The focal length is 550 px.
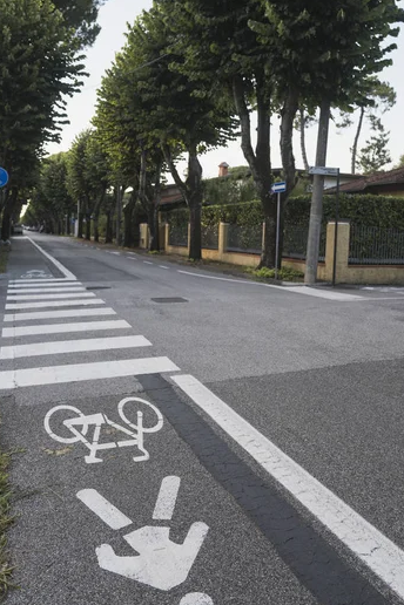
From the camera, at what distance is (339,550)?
264 centimetres

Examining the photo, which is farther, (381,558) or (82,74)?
(82,74)

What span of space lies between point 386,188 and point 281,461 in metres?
29.5

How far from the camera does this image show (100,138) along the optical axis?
35.5 meters

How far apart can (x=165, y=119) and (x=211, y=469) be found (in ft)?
72.9

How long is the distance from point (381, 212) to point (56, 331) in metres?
13.2

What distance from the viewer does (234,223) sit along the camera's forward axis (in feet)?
82.3

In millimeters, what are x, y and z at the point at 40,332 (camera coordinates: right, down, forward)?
(-2290, 422, 7790)

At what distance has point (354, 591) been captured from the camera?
234 cm

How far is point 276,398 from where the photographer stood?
495 centimetres

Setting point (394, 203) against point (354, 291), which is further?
point (394, 203)

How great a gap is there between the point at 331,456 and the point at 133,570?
1.74m

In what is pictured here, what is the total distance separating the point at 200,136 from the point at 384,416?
2211 cm

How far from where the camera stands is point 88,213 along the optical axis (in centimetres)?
6593

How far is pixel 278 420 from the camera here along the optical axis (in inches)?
173

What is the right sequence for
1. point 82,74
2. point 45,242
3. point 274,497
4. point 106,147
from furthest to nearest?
1. point 45,242
2. point 106,147
3. point 82,74
4. point 274,497

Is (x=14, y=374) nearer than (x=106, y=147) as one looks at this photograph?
Yes

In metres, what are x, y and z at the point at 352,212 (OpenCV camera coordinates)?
(4.88, -2.90, 17.51)

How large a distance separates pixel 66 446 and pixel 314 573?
203 cm

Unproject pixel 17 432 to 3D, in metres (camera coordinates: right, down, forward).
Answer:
(-1.38, 0.97, 4.12)

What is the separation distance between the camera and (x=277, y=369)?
5.89 m

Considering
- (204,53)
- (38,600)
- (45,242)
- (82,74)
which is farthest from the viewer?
(45,242)

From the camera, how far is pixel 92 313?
30.5 feet
